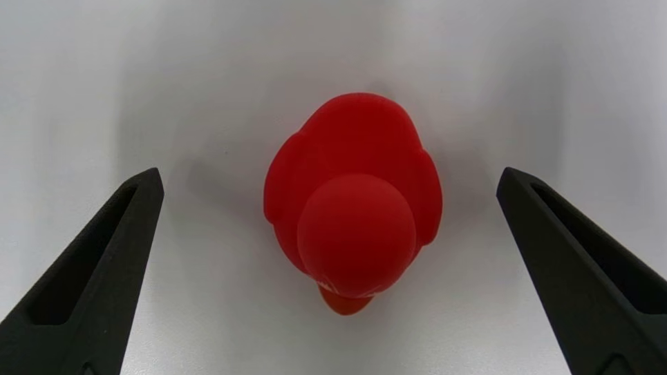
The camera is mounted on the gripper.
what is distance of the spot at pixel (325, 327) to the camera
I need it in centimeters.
roughly 13.3cm

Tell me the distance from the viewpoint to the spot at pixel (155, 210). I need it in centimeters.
roughly 11.0cm

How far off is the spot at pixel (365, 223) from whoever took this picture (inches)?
roughly 3.9in

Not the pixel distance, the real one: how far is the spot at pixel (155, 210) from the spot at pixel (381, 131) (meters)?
roughly 0.061m

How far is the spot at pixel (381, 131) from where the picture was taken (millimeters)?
roughly 114mm

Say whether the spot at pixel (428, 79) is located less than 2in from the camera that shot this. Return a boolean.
false

